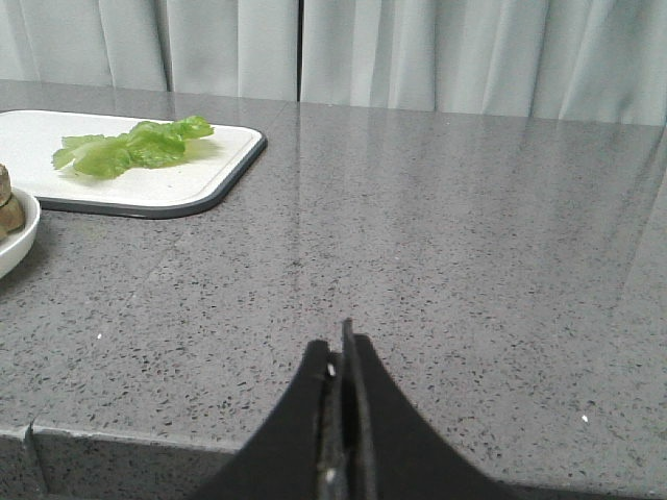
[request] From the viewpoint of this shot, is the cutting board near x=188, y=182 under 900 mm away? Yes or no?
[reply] yes
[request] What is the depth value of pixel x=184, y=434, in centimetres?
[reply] 20.2 cm
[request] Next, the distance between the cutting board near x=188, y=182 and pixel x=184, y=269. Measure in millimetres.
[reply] 130 mm
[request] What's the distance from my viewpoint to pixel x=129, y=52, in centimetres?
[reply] 74.6 cm
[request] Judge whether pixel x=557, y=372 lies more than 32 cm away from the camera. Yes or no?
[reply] no
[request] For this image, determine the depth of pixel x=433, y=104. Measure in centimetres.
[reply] 74.2 cm
